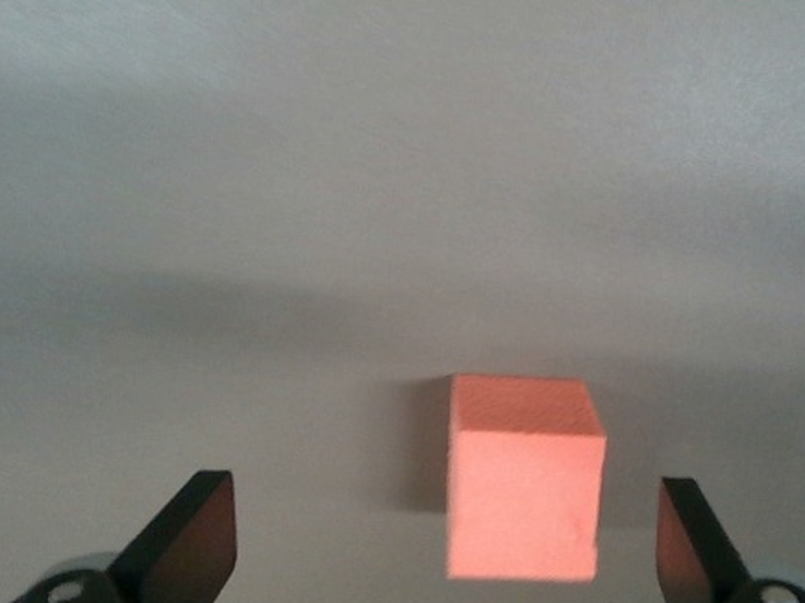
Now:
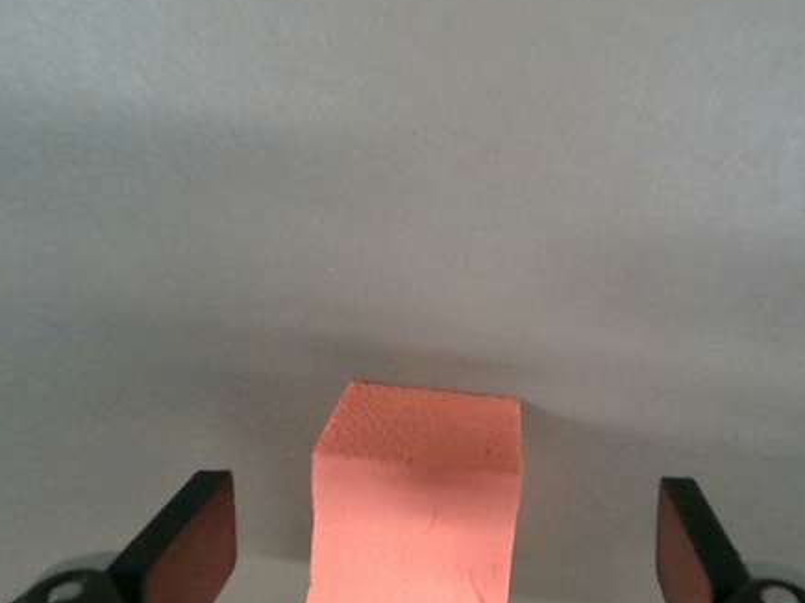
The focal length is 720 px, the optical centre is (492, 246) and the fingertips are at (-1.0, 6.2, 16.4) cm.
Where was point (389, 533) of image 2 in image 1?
[511, 484]
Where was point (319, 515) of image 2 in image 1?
[452, 473]
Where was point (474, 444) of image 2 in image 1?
[562, 418]
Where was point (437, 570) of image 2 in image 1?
[543, 508]
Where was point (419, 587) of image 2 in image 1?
[530, 520]
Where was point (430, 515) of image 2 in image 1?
[538, 470]
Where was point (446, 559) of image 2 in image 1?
[549, 499]
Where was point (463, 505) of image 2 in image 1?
[561, 462]
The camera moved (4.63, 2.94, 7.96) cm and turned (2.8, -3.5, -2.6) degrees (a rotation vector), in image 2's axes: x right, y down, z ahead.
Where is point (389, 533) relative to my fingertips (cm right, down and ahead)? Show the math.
In image 1: (511, 484)
Lens distortion: small
Corrected for the turn = (511, 484) rotated by (-2.8, 3.5, 2.6) degrees = (544, 526)
Parallax in x = 544 − 389 = 155 px
Pixels from centre = 544 − 492 = 52 px
Depth = (focal length × move right − pixels from centre × move ahead) / parallax = (720 × 4.63 − 52 × 7.96) / 155 = (3333.6 − 413.92) / 155 = 2919.68 / 155 = 18.8 cm
Right of the camera = (x − centre x) × depth / focal length = (389 − 492) × 18.8 / 720 = -2.7 cm
Down from the camera = (y − centre y) × depth / focal length = (533 − 246) × 18.8 / 720 = 7.5 cm
Offset = (right, down, depth) − fingertips = (-2.7, 7.5, 18.8) − (-1.0, 6.2, 16.4) = (-1.7, 1.3, 2.4) cm
Between the fingers? no
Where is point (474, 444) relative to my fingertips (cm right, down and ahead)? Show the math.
In image 1: (562, 418)
Lens distortion: small
Corrected for the turn = (562, 418) rotated by (-2.8, 3.5, 2.6) degrees = (599, 461)
Parallax in x = 599 − 474 = 125 px
Pixels from centre = 599 − 492 = 107 px
Depth = (focal length × move right − pixels from centre × move ahead) / parallax = (720 × 4.63 − 107 × 7.96) / 125 = (3333.6 − 851.72) / 125 = 2481.88 / 125 = 19.9 cm
Right of the camera = (x − centre x) × depth / focal length = (474 − 492) × 19.9 / 720 = -0.5 cm
Down from the camera = (y − centre y) × depth / focal length = (444 − 246) × 19.9 / 720 = 5.5 cm
Offset = (right, down, depth) − fingertips = (-0.5, 5.5, 19.9) − (-1.0, 6.2, 16.4) = (0.5, -0.7, 3.5) cm
Between the fingers? no
